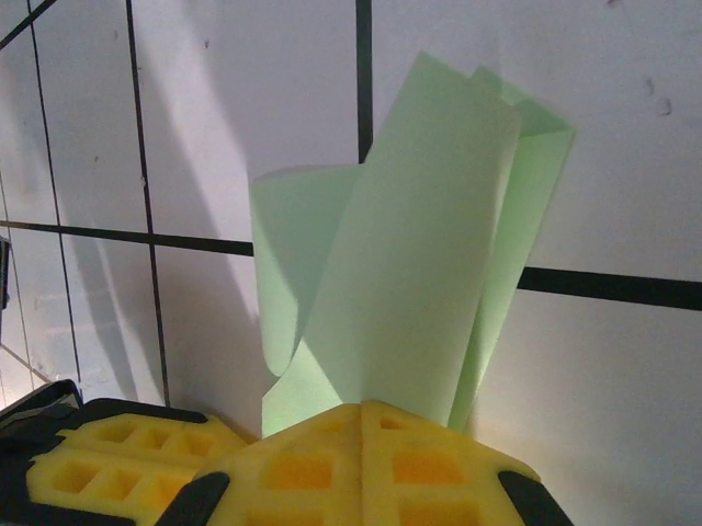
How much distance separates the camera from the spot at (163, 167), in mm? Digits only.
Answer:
144
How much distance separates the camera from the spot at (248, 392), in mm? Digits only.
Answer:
131
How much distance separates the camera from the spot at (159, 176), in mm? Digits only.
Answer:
147
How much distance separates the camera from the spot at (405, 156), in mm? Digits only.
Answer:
83
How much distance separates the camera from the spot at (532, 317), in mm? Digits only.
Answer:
73
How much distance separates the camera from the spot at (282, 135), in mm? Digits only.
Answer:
106
